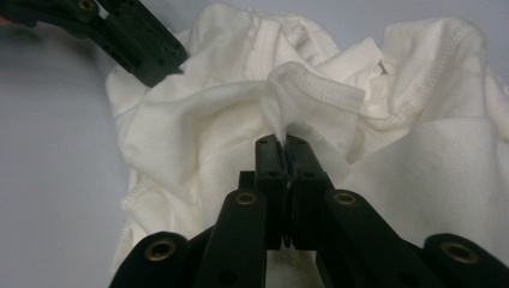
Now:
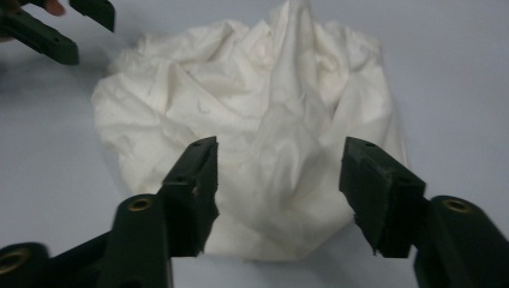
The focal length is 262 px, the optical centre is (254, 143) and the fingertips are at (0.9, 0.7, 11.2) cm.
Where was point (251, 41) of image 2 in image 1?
[348, 69]
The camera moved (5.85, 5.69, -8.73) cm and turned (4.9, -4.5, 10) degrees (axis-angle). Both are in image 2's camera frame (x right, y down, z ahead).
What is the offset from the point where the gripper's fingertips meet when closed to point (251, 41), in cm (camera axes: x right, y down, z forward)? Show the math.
In image 1: (348, 69)
Lens distortion: small
Without the rotation = (348, 69) rotated by (-4.9, 4.5, -10) degrees = (357, 74)
Disparity in x = 357 - 251 = 106 px
Pixels from centre = 357 - 254 = 103 px
Depth = (focal length * move right - pixels from centre * move ahead) / disparity = (262 * 5.85 - 103 * (-8.73)) / 106 = (1532.7 - (-899.19)) / 106 = 2431.89 / 106 = 22.9 cm
Right of the camera = (x - centre x) * depth / focal length = (251 - 254) * 22.9 / 262 = -0.3 cm
Down from the camera = (y - centre y) * depth / focal length = (41 - 143) * 22.9 / 262 = -8.9 cm
Offset = (right, down, depth) - fingertips = (-0.3, -8.9, 22.9) - (0.9, 0.7, 11.2) = (-1.2, -9.6, 11.7) cm
Between the fingers? no
